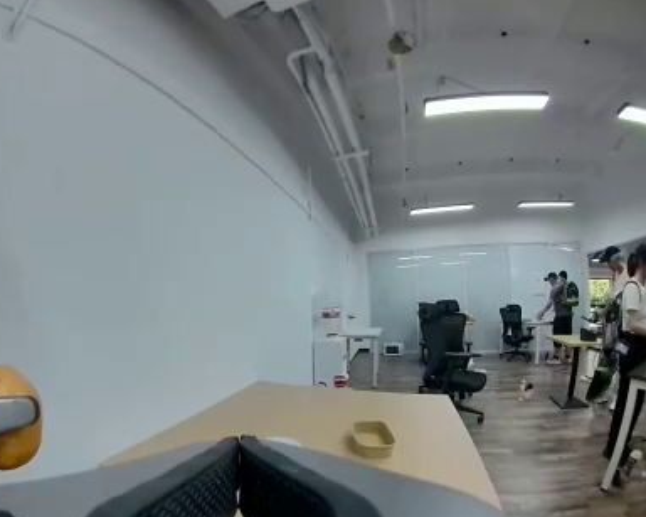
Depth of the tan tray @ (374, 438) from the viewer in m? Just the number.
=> 0.7
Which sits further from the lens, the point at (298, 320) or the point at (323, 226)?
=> point at (323, 226)
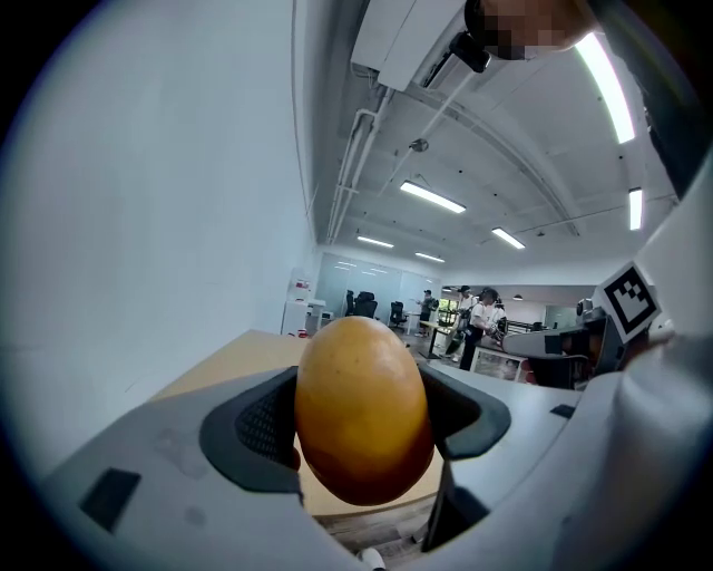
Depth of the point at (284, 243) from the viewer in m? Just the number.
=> 1.5
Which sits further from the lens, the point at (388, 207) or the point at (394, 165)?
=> point at (388, 207)
